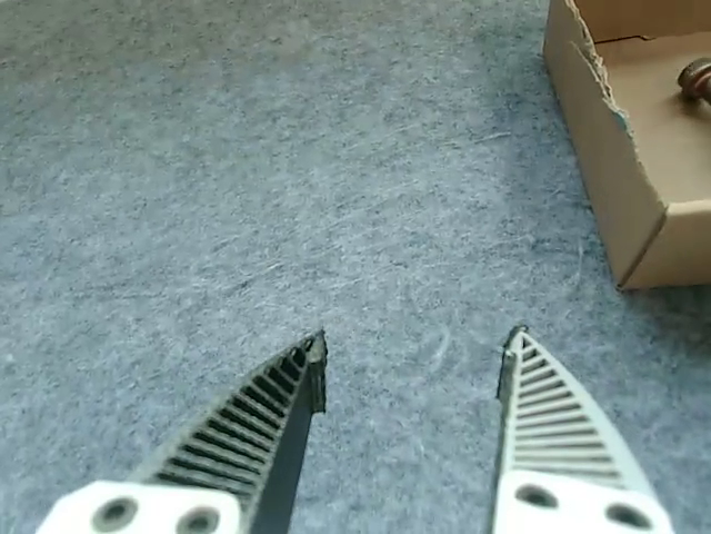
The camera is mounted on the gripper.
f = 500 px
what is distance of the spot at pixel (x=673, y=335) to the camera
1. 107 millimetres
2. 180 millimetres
2
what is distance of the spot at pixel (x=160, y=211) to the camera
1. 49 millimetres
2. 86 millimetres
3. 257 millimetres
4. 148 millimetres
3
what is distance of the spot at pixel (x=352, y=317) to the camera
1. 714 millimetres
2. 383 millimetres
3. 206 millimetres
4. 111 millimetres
3
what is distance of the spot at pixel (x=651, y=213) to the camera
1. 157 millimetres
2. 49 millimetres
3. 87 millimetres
1
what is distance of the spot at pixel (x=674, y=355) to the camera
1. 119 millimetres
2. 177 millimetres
2
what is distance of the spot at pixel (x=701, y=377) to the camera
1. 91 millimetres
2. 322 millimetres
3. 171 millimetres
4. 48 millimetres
3
